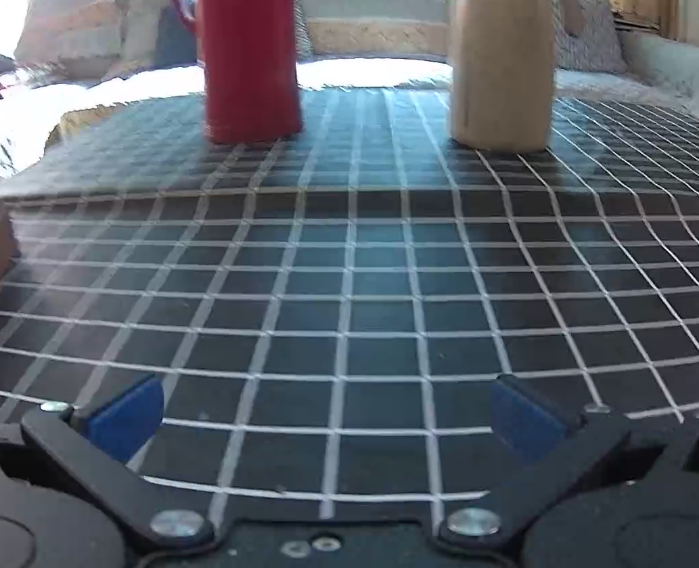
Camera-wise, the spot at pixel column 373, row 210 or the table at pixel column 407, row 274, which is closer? table at pixel column 407, row 274
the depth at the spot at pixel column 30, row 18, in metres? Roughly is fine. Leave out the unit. 1.87
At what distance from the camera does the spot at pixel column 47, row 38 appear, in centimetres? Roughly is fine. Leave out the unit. 185
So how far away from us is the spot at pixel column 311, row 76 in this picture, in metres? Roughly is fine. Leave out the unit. 1.42
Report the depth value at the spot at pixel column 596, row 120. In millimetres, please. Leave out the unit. 690
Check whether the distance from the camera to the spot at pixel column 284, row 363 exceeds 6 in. Yes.
